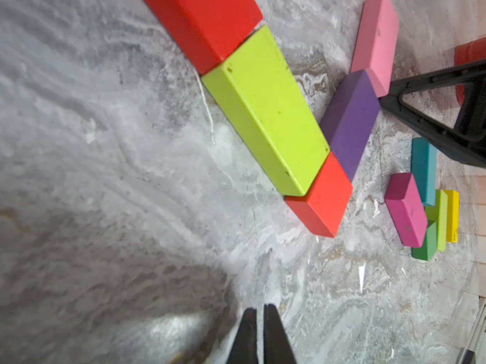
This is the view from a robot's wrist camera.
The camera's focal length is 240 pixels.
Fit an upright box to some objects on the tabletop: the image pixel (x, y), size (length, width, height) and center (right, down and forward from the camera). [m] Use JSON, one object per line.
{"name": "lime green block", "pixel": [255, 87], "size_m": [0.057, 0.029, 0.015], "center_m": [0.011, -0.024, 0.100]}

